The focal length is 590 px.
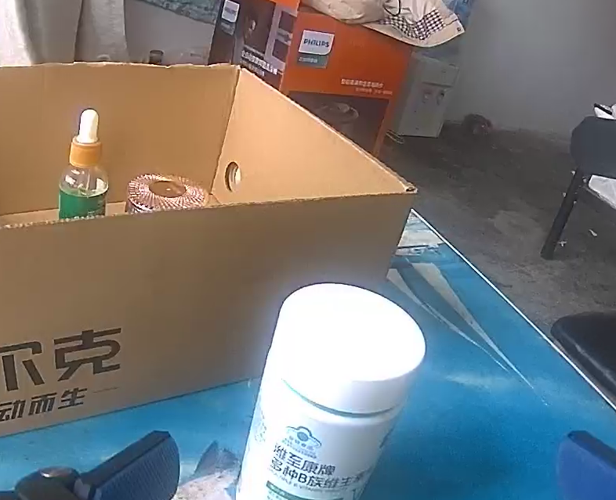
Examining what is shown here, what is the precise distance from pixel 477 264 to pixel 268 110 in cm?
129.4

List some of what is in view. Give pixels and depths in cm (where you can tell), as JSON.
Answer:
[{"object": "white pill bottle", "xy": [328, 417], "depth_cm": 18.6}, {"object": "blue printed table", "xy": [465, 472], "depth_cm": 29.7}, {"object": "open cardboard box", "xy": [50, 307], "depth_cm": 21.7}, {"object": "green dropper bottle", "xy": [83, 174], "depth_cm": 35.1}, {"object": "copper-lidded jar", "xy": [168, 194]}]

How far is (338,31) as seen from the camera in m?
1.489

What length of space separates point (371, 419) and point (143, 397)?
138 mm

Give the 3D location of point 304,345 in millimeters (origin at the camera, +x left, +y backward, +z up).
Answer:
(1, -186, -30)

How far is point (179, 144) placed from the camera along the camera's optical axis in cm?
45.4

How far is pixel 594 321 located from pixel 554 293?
1.042 metres

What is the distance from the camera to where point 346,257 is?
0.300 m

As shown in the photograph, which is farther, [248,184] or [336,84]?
[336,84]

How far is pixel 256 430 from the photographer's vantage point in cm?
21.1

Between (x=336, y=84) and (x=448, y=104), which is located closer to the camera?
(x=336, y=84)

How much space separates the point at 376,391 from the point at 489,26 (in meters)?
2.834

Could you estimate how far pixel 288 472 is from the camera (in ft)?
0.665

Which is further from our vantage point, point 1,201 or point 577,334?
point 577,334

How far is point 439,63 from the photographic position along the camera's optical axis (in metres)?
2.388

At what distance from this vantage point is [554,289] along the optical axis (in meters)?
1.584

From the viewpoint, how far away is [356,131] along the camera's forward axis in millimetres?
1719

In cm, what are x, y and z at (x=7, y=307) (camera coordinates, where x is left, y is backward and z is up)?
(11.7, -20.5, -2.0)
